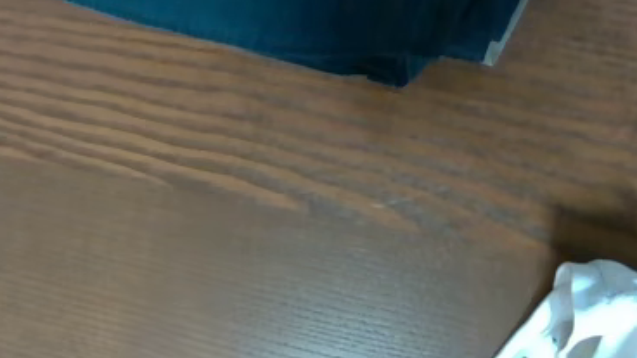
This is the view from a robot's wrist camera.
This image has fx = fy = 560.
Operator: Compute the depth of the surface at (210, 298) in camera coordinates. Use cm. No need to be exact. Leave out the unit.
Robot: 30
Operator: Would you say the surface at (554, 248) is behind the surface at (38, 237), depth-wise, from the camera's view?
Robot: No
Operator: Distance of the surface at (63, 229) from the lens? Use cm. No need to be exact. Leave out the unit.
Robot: 32
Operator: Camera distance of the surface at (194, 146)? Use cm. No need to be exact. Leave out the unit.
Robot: 31
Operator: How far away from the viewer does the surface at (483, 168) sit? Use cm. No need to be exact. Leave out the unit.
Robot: 28
